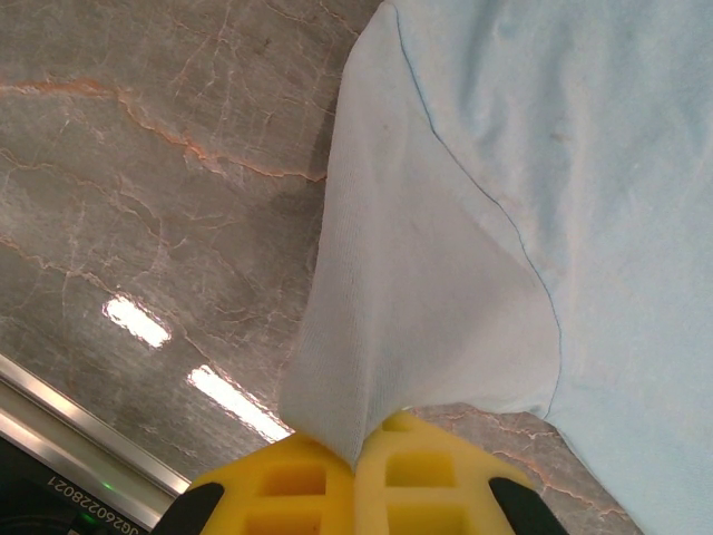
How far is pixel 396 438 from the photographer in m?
0.08

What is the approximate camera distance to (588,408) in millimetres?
234

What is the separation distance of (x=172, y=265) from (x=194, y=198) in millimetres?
32

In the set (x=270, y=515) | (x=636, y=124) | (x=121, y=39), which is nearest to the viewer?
(x=270, y=515)

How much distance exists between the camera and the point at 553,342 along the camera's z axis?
22.2cm

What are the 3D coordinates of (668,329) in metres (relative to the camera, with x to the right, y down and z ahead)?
(0.175, 0.033, 0.238)

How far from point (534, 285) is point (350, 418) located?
16.7 cm

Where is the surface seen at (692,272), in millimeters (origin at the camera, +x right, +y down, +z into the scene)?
(186, 2, 236)

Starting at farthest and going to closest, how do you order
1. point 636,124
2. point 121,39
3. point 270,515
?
1. point 636,124
2. point 121,39
3. point 270,515

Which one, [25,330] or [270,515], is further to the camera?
[25,330]

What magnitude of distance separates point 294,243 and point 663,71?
207 mm

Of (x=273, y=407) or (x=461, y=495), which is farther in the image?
(x=273, y=407)

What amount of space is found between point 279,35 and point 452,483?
19.2 centimetres

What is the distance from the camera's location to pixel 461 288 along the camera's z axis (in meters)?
0.21

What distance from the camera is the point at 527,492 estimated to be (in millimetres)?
62

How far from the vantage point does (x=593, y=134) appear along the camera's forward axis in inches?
8.60

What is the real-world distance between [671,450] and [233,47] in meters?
0.31

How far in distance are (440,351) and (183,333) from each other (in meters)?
0.12

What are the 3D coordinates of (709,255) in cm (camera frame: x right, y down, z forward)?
(19.6, -0.7, 23.7)

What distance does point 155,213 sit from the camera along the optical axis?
0.19 metres

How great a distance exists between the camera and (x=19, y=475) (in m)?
0.19

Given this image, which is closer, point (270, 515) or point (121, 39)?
point (270, 515)

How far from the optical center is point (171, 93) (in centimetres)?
18.9
